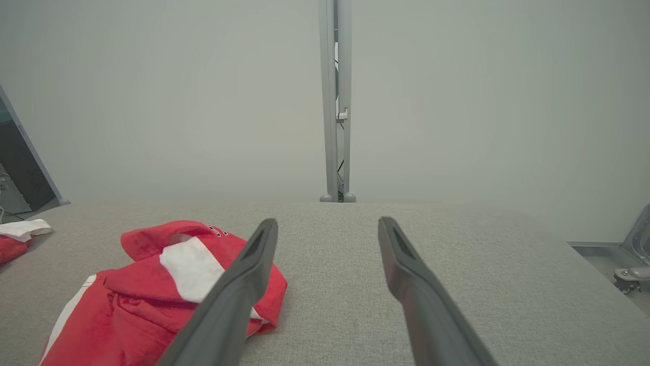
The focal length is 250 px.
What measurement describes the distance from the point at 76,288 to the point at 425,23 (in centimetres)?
80.9

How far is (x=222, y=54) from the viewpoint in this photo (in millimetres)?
639

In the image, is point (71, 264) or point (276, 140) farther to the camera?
point (276, 140)

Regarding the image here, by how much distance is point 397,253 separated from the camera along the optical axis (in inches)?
3.30

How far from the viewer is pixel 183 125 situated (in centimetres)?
73.2

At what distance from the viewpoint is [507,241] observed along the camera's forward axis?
37.0 cm

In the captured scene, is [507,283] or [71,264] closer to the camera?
[507,283]

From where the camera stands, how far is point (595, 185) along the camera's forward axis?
2.321ft

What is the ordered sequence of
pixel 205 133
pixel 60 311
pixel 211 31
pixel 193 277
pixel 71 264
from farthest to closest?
1. pixel 205 133
2. pixel 211 31
3. pixel 71 264
4. pixel 60 311
5. pixel 193 277

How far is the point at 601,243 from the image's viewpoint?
2.613 ft

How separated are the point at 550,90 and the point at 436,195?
383 mm

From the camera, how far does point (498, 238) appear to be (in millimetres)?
377

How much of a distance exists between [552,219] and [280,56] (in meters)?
0.949

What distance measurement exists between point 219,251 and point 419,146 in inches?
25.29

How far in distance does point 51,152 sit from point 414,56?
45.59 inches

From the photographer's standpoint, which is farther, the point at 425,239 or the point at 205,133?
the point at 205,133

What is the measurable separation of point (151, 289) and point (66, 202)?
41.56 inches

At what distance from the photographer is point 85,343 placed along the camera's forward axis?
19.4cm

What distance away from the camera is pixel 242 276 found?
77 mm

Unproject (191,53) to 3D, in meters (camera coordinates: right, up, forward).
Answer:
(-0.344, 0.388, 0.641)

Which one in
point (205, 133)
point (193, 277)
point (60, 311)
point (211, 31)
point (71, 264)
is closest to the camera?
point (193, 277)

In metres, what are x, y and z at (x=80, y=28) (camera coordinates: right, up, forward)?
(-0.641, 0.459, 0.622)

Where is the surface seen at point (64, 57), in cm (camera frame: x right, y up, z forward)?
(-72.0, 40.5, 65.6)
